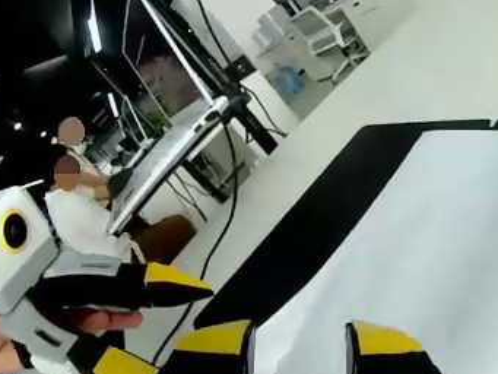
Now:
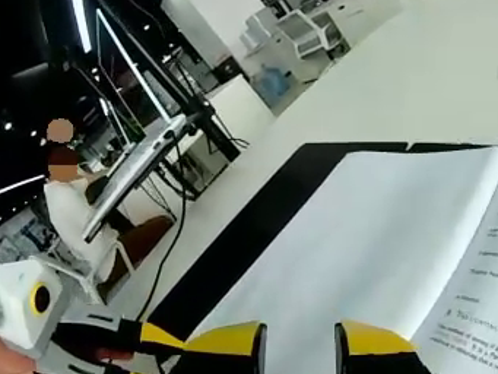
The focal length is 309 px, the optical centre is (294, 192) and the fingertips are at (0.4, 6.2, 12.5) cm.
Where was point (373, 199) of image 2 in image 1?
[467, 177]
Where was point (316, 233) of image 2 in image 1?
[403, 217]
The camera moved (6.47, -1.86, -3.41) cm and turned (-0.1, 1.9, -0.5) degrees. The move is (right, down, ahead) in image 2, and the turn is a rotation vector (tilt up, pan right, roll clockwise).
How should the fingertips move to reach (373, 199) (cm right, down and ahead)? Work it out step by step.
Match in image 1: (467, 177)
Lens distortion: too large to triangulate
Depth by eye ≈ 24.7 cm
Right of the camera ≈ 6.5 cm
Down from the camera ≈ 0.6 cm
From the fingertips = (right, down, depth) - fingertips = (6.5, 0.6, 24.7) - (0.4, 6.2, 12.5) = (6.1, -5.6, 12.2) cm
Between the fingers? no
